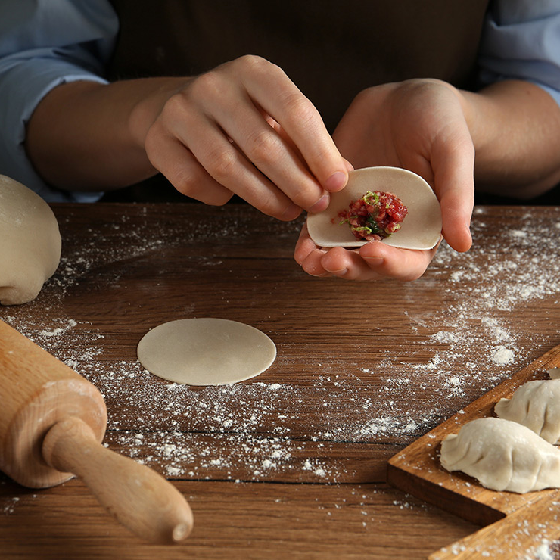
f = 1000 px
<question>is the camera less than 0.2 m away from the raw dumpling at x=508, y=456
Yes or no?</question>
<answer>No.</answer>
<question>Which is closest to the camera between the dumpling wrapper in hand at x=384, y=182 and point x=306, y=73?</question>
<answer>The dumpling wrapper in hand at x=384, y=182.</answer>
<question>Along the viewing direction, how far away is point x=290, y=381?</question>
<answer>0.623 m.</answer>
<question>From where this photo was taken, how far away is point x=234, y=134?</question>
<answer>0.623 m.</answer>
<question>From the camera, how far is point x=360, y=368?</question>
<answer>0.636 m.</answer>
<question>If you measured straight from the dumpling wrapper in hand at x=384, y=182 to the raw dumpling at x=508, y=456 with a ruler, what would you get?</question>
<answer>0.221 m.</answer>
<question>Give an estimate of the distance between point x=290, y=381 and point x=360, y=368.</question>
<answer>0.047 m.</answer>
